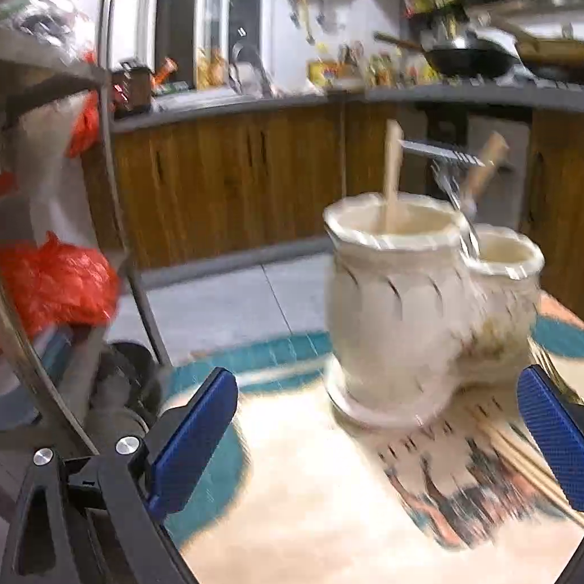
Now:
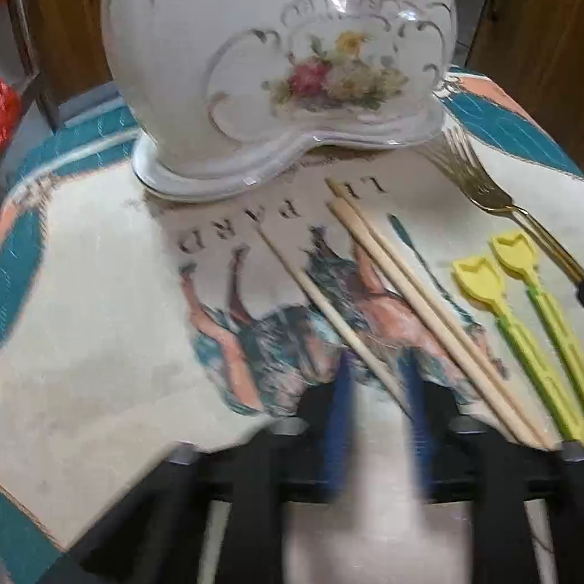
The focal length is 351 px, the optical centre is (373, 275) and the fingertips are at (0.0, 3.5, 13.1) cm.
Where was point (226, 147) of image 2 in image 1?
[417, 394]
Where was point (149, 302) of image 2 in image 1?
[369, 493]
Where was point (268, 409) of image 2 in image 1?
[468, 545]
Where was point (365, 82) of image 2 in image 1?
[495, 347]
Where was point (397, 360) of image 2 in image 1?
[534, 504]
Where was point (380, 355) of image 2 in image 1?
[524, 503]
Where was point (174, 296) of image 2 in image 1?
[388, 489]
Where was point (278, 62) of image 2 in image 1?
[456, 347]
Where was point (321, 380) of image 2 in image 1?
[495, 522]
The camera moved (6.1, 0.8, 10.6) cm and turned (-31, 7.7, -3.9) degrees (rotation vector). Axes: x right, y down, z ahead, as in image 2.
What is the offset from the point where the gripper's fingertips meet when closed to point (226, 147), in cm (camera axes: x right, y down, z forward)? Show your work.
Match in image 1: (417, 394)
Lens distortion: too large to triangulate
Depth: about 13.6 cm
Right of the camera: about -6.4 cm
Down from the camera: about -5.6 cm
From the fingertips = (right, down, depth) - fingertips = (-6.4, -5.6, 13.6) - (0.0, 3.5, 13.1) = (-6.4, -9.1, 0.5) cm
Between the fingers? no
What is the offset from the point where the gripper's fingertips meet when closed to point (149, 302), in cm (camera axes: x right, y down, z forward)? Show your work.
Match in image 1: (369, 493)
Lens distortion: too large to triangulate
Depth: about 13.2 cm
Right of the camera: about -9.9 cm
Down from the camera: about 1.2 cm
From the fingertips = (right, down, depth) - fingertips = (-9.9, 1.2, 13.2) - (0.0, 3.5, 13.1) = (-9.9, -2.3, 0.1) cm
Between the fingers? no
